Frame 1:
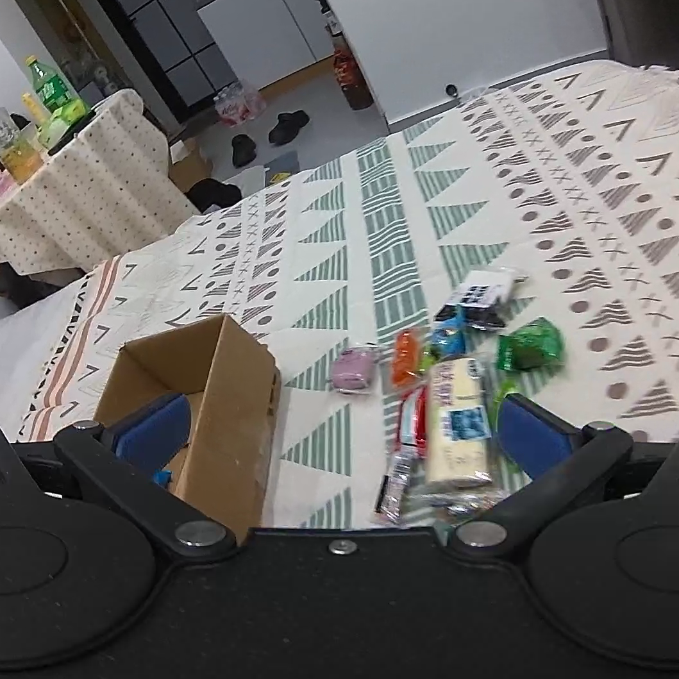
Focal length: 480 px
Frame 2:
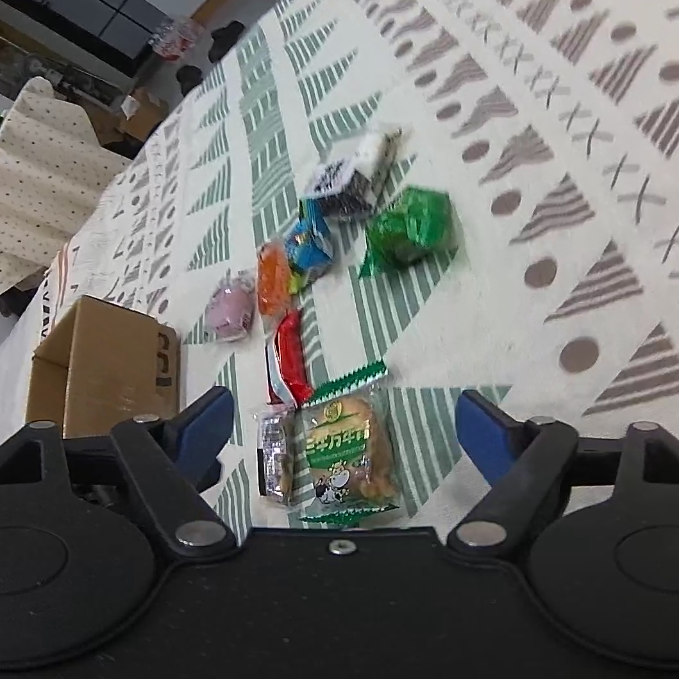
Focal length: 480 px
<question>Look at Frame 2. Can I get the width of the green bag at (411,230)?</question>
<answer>About 4.8 centimetres.</answer>
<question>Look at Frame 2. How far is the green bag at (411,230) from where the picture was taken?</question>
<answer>It's 23.9 centimetres away.</answer>
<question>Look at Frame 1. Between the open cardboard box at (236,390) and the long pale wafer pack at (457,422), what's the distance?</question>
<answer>About 18.6 centimetres, straight-line.</answer>
